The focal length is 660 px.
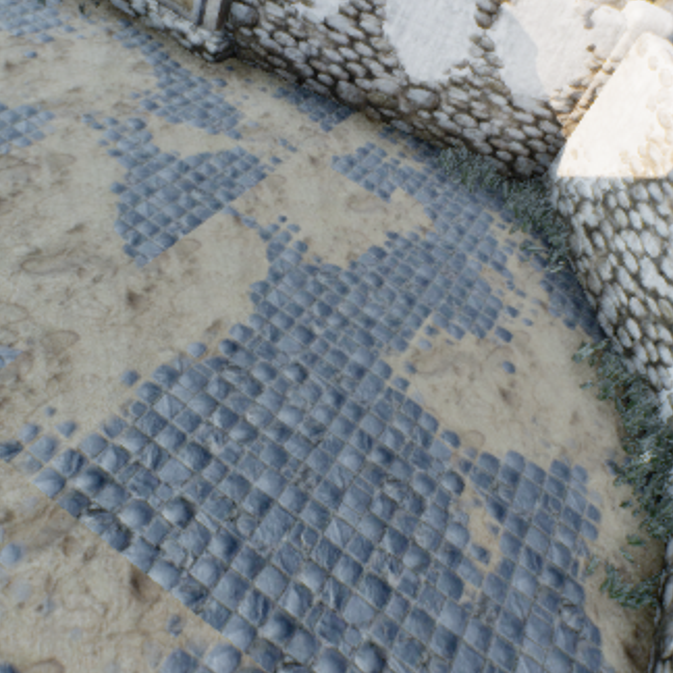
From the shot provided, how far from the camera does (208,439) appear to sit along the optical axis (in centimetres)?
644

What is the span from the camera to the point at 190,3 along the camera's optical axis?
10.4 metres

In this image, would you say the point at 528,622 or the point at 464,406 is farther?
the point at 464,406

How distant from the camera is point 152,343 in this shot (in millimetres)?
6890

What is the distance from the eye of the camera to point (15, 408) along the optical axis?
5.98m

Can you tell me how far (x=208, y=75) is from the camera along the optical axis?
10.4m

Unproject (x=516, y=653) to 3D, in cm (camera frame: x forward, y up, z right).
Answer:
(619, -276, 158)

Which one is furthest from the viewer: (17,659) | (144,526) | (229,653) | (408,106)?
(408,106)

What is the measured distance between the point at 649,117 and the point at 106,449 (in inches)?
322

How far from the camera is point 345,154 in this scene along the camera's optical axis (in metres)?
10.3

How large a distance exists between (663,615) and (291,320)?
4.77 meters

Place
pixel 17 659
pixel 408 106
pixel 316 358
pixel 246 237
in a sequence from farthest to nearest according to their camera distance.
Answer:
pixel 408 106 > pixel 246 237 > pixel 316 358 > pixel 17 659

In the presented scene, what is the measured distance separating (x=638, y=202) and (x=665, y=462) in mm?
3507

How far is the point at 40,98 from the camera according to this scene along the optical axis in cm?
870

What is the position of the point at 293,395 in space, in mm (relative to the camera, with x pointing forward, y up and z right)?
(7088, -594, -454)

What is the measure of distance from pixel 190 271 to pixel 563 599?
5.18 metres

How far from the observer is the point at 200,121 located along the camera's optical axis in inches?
377

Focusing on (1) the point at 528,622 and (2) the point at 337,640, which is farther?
(1) the point at 528,622

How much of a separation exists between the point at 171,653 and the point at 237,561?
2.83 ft

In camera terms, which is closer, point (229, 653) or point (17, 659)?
point (17, 659)

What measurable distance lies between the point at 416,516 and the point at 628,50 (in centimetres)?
747

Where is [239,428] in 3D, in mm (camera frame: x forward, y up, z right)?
(6626, -880, -954)

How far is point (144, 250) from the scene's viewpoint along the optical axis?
7645 mm
